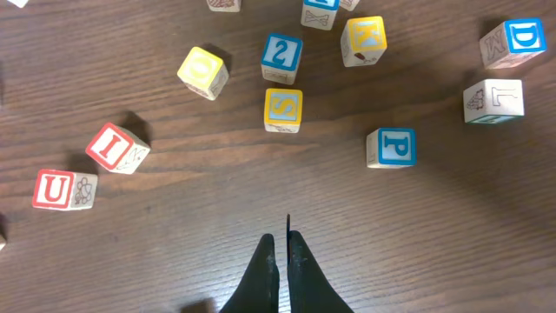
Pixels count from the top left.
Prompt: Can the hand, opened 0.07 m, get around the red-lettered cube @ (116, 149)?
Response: Yep.

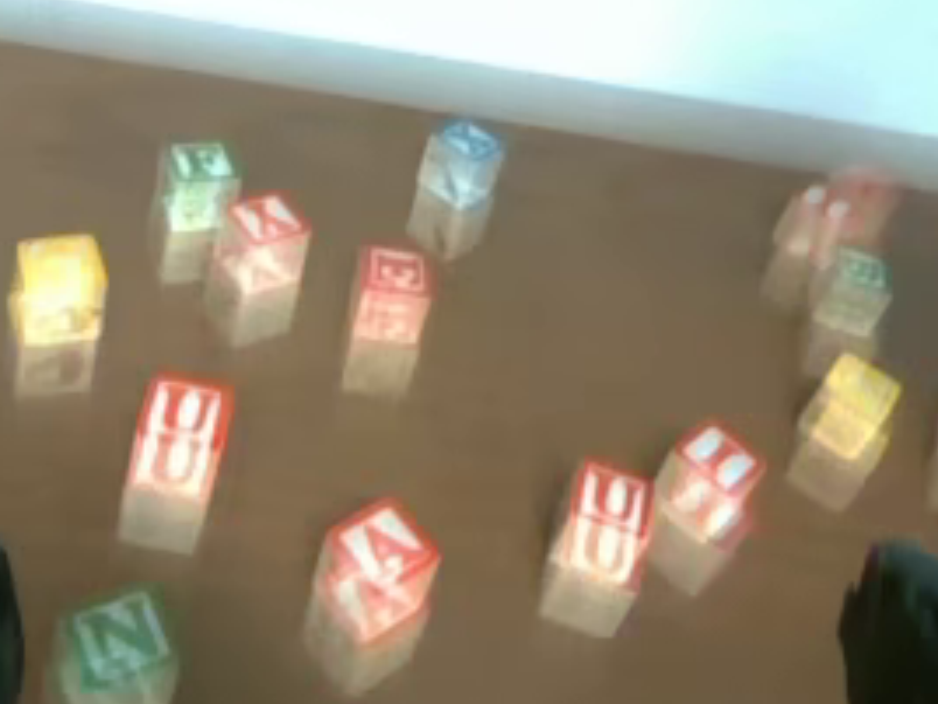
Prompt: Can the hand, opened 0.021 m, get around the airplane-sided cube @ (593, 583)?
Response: Nope.

